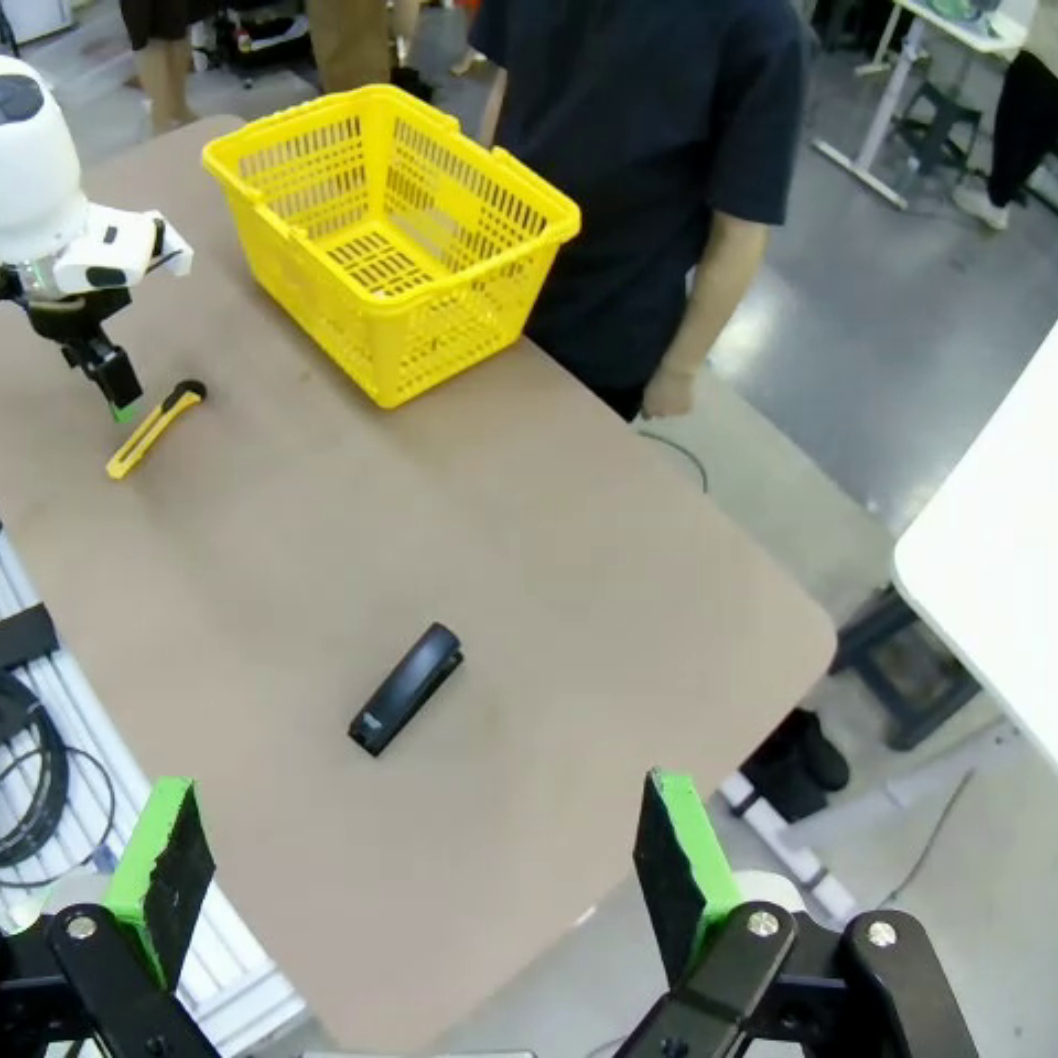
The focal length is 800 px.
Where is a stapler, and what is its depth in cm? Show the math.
Position in the image: (404, 686)
Edges: (359, 743), (453, 635)
Apparent span = sqrt((453 - 359)^2 + (743 - 635)^2) = 143 px
Actual span: about 11.5 cm
Depth = focal length * actual span / apparent span = 800 * 11.5 / 143 = 64.3 cm
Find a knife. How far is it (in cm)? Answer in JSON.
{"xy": [150, 430], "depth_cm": 80.1}
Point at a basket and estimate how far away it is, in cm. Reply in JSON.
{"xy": [457, 333], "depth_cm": 77.4}
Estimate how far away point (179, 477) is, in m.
0.79
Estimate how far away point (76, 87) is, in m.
2.82
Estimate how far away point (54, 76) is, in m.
2.88
